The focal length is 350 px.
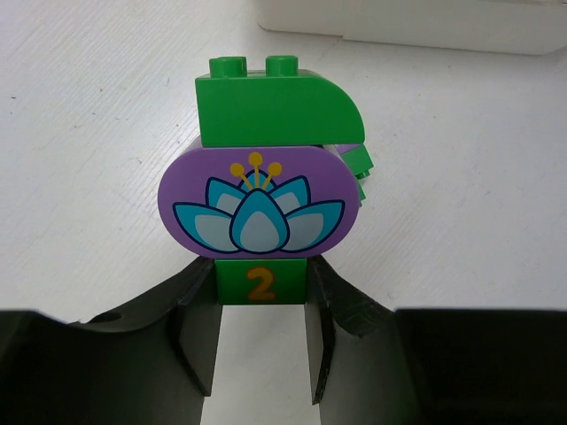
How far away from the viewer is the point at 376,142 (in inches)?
11.72

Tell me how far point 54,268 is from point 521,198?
0.407 m

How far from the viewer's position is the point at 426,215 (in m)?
0.301

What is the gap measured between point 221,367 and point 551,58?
395 mm

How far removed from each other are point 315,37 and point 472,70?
14.0cm

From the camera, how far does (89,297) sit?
28.9 centimetres

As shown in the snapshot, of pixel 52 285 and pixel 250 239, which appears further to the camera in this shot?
pixel 52 285

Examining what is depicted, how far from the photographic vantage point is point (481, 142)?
302 millimetres

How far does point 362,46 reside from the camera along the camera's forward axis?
29.5cm

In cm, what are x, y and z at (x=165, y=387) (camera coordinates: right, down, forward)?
(-2.3, 3.5, 7.1)

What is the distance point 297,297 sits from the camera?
0.132 metres

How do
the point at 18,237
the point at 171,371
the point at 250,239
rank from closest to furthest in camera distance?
1. the point at 171,371
2. the point at 250,239
3. the point at 18,237

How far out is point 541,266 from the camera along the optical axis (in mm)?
308

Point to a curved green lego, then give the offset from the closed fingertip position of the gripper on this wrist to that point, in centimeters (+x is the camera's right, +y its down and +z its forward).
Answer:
(279,111), offset (0.6, -4.7, -5.0)

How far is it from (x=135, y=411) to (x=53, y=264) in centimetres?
27.4

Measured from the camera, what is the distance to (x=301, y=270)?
12.6cm

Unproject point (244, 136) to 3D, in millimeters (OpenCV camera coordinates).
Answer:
(-9, -23, 103)

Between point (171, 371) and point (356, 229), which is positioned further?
point (356, 229)
